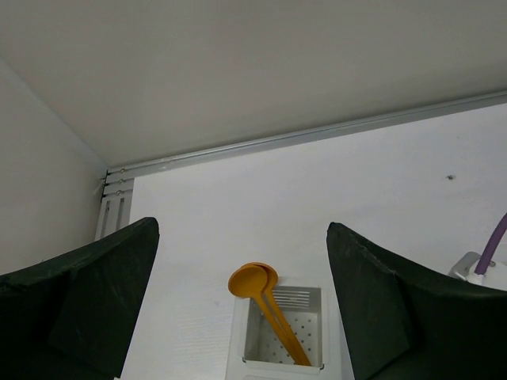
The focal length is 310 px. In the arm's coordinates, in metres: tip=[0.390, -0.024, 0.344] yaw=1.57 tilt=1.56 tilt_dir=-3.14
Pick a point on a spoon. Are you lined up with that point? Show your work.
Spoon: pixel (249, 280)
Going straight down, the gripper lands at: (282, 358)
Error right in the image ~ -0.024 m
Error up in the image ~ 0.048 m
Image right, in the arm's axes = (cos(yaw), sin(yaw)) = (cos(1.57), sin(1.57)) = (0.001, 1.000)
Image up, in the arm's axes = (-sin(yaw), cos(yaw)) = (-1.000, 0.001)
Move = error right * image right + error up * image up = -0.024 * (0.001, 1.000) + 0.048 * (-1.000, 0.001) = (-0.048, -0.024) m
Goal = tip + move = (0.390, -0.024) + (-0.048, -0.024) = (0.342, -0.048) m
Distance to move = sqrt((-0.048)**2 + (-0.024)**2) = 0.054 m
Lined up (within 0.02 m)? 0.054 >= 0.02, so no
